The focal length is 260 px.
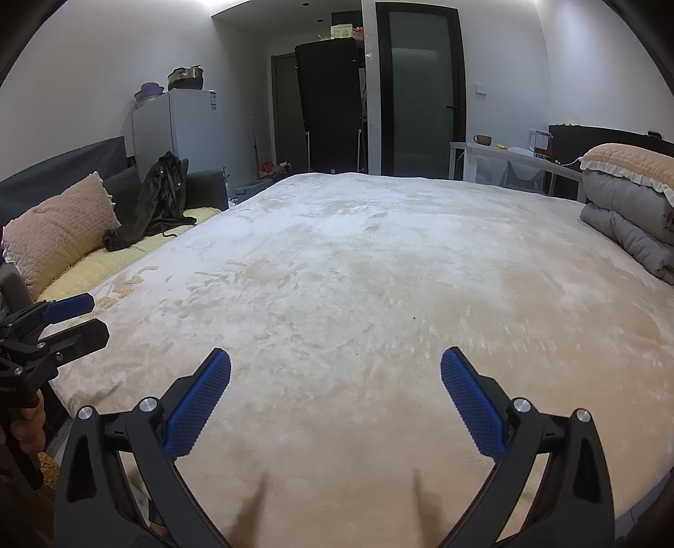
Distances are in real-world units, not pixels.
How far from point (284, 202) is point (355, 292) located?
52.1cm

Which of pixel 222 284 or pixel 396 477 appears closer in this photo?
pixel 396 477

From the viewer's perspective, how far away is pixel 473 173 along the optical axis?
1275mm

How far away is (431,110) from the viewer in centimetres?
167.2

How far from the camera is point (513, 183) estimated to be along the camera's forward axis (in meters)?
1.689

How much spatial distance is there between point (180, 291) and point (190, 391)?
0.352 m

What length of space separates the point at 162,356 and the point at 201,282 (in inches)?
6.66

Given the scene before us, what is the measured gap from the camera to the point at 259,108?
112.91 inches

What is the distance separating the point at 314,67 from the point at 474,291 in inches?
77.05

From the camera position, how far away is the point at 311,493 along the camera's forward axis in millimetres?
132

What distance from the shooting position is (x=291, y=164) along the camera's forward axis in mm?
3278

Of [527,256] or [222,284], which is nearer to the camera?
[222,284]

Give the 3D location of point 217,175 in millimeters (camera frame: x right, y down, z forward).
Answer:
(-664, -598, 1290)

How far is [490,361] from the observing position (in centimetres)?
22.7

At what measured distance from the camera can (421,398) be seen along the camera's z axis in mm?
201

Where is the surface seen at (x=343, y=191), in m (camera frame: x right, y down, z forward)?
(0.036, -0.312, 0.879)

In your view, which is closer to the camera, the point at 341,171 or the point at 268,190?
the point at 268,190
